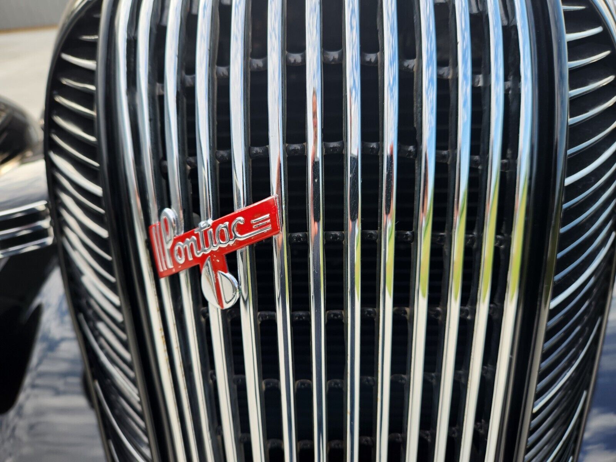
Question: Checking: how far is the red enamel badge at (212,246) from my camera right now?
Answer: 68 cm from the camera.

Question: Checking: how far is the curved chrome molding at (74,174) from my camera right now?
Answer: 75 cm from the camera.

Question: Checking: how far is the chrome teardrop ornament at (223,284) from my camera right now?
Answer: 69 cm from the camera.

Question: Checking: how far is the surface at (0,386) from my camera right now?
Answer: 82 cm from the camera.

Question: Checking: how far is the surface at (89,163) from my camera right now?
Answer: 73 cm from the camera.

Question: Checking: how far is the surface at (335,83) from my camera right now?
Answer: 67 cm from the camera.

